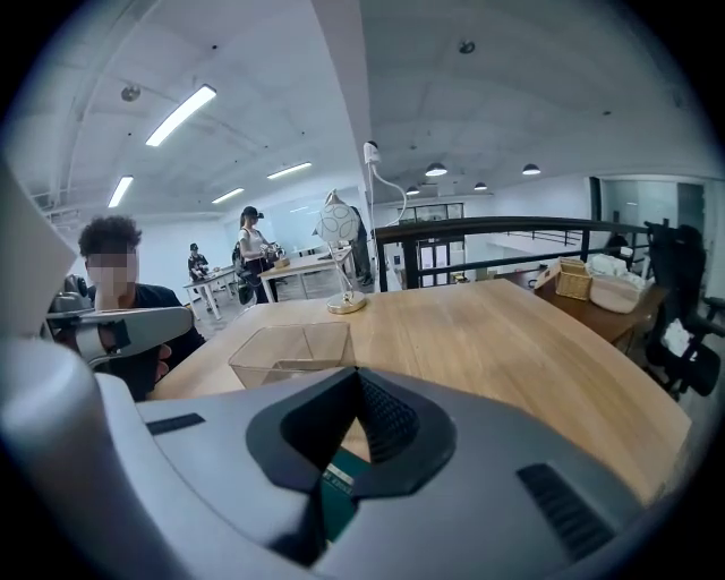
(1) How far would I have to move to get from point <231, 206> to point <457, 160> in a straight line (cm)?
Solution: My estimate is 779.1 cm.
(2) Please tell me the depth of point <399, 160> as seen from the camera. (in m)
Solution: About 4.586 m from the camera.
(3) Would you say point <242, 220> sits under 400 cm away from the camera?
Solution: yes
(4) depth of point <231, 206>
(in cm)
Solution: 495.1 cm, roughly.
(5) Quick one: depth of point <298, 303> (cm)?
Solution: Depth: 77.0 cm.
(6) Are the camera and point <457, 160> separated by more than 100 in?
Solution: yes
